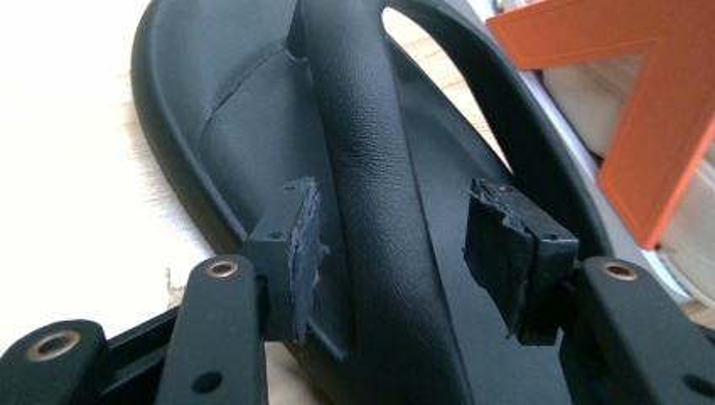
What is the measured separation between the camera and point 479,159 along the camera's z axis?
0.179 meters

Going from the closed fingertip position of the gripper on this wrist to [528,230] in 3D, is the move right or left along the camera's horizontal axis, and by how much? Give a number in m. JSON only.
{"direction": "right", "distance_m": 0.027}

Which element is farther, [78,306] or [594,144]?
[594,144]

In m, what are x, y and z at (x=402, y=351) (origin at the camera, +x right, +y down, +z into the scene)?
(0.010, 0.033, 0.081)

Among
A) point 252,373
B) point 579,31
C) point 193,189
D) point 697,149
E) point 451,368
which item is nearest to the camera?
point 252,373

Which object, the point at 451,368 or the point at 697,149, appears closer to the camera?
the point at 451,368

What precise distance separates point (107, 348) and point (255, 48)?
13.6cm

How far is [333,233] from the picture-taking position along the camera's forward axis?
0.395ft

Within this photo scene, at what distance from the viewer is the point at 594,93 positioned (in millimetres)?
176

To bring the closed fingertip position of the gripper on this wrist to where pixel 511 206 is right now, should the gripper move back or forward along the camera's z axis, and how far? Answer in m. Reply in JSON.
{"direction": "back", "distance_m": 0.022}

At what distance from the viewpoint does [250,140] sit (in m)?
0.134

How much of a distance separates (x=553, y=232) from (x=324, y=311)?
57 mm

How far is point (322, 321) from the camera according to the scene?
9.2 cm

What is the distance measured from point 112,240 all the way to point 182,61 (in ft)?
0.214

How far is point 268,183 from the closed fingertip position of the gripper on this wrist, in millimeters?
43

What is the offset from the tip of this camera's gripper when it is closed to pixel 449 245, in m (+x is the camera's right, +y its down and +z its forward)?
(0.028, 0.016, 0.041)

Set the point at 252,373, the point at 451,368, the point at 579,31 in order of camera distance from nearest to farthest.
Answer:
1. the point at 252,373
2. the point at 451,368
3. the point at 579,31

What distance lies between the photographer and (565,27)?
16.9 cm

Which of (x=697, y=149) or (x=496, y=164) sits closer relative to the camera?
(x=697, y=149)

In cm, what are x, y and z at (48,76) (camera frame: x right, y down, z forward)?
(-11.9, -4.9, 14.0)

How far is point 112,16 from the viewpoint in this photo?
0.159m

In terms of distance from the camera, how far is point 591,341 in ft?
0.216

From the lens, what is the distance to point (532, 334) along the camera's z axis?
81mm

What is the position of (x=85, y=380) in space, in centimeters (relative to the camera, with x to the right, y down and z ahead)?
(-3.5, 2.3, 4.7)

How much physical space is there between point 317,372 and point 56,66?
15.4 centimetres

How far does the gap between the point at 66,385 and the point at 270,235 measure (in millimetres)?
38

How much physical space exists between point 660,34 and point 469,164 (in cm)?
8.6
